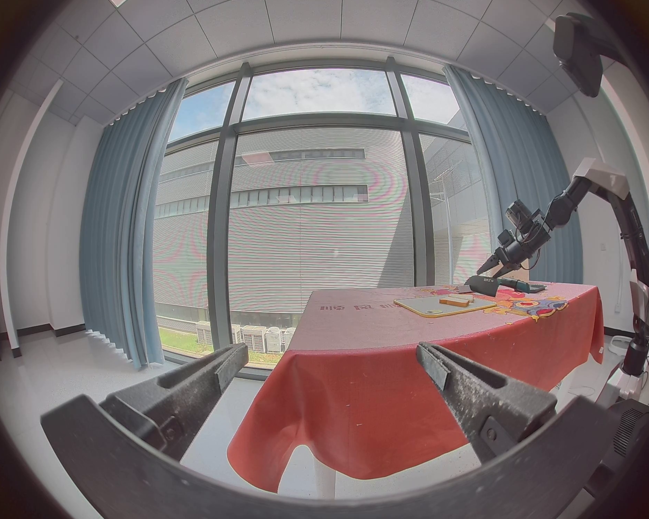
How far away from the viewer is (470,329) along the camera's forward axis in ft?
0.845

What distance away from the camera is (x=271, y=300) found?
1.271m

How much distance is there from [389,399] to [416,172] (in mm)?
1358

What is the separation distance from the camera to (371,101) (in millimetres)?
1240

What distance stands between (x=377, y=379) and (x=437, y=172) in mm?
1585

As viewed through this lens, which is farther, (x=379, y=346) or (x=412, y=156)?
(x=412, y=156)

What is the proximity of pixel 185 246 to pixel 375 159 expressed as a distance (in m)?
1.665

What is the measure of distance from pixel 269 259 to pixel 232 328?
25.13 inches

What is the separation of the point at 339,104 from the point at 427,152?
2.797 feet

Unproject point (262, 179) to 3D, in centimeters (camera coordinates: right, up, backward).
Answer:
(-46.9, 61.1, -126.8)

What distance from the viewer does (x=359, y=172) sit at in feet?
4.118

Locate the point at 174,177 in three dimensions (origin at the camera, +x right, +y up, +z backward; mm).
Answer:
(-1332, 725, -1237)

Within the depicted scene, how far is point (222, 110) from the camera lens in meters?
1.189

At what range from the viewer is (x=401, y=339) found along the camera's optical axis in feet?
0.865

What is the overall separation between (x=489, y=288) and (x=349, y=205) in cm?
99.6

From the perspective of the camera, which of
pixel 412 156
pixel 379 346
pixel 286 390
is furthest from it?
pixel 412 156

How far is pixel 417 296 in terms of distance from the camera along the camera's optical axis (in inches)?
23.06

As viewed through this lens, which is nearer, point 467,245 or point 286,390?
point 286,390

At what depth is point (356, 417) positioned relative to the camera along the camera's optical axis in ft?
0.708

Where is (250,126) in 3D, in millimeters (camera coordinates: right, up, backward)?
(-603, 1077, -1191)

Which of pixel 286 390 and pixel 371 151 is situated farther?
pixel 371 151

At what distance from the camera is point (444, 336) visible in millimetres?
252

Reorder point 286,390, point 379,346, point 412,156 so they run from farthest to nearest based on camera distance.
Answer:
point 412,156 > point 379,346 > point 286,390
